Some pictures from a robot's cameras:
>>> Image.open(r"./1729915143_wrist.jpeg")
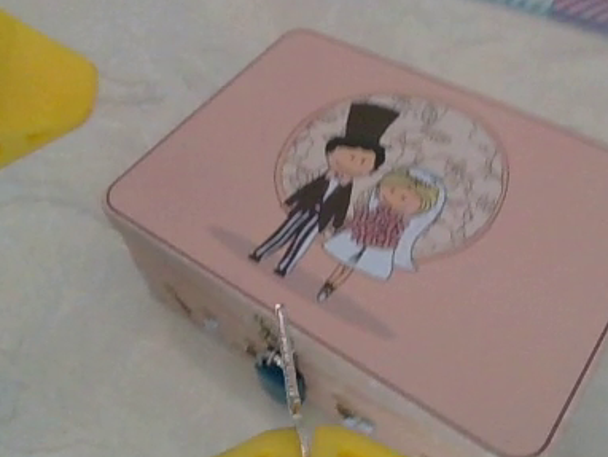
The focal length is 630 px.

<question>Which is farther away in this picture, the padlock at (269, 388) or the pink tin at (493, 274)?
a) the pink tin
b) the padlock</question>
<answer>b</answer>
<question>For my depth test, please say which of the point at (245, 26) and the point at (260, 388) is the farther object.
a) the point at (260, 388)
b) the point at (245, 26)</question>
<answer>b</answer>
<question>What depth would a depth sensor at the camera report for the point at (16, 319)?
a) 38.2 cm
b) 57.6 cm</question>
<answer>a</answer>
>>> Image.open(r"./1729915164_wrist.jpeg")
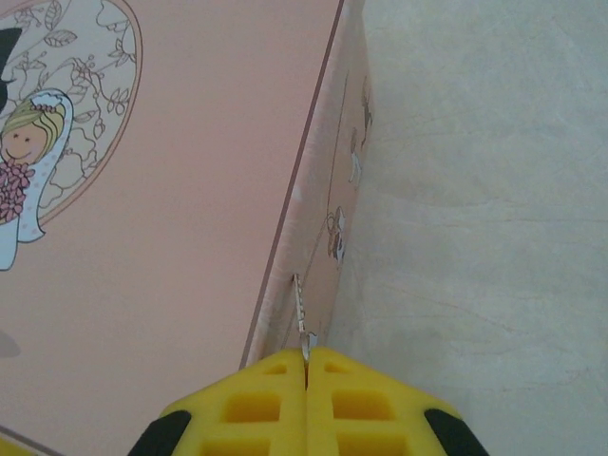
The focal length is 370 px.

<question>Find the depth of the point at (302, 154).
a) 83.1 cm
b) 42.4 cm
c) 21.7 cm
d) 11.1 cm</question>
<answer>d</answer>
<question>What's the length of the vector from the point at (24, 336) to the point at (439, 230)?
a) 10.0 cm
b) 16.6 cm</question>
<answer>b</answer>
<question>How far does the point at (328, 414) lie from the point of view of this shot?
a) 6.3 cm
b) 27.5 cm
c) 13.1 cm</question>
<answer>a</answer>
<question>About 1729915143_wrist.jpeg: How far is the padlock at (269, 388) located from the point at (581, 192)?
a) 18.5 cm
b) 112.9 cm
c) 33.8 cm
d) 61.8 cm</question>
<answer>a</answer>
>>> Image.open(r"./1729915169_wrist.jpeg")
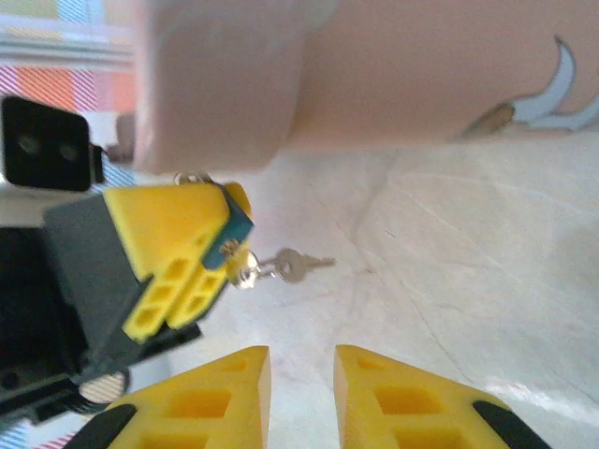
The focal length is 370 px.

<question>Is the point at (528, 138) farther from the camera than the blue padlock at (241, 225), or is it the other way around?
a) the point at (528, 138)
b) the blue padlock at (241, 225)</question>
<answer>b</answer>
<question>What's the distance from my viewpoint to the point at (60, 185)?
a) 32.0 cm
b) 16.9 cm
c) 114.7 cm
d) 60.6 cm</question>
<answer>b</answer>
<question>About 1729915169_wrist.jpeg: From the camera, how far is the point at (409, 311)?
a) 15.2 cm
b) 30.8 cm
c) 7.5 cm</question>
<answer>a</answer>
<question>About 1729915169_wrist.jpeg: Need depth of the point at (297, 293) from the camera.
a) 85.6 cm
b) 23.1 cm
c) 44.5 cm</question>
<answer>b</answer>
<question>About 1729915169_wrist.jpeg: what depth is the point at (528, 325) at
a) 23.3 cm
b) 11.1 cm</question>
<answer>b</answer>
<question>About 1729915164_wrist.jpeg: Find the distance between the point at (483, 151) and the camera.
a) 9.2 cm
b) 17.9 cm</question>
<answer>b</answer>
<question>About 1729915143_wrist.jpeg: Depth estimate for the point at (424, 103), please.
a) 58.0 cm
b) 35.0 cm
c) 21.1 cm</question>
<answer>b</answer>
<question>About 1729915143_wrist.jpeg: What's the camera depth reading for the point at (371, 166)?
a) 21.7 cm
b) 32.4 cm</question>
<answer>b</answer>
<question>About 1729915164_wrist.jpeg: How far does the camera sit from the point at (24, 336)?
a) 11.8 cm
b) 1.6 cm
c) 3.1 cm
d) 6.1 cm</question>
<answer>a</answer>
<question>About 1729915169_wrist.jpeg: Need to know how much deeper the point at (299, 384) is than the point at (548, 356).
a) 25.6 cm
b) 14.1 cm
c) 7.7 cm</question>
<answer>b</answer>
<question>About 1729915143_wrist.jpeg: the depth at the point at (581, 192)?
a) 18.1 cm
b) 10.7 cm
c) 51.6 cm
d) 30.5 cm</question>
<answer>d</answer>
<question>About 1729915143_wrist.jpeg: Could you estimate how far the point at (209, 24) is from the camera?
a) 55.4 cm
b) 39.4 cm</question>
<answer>a</answer>
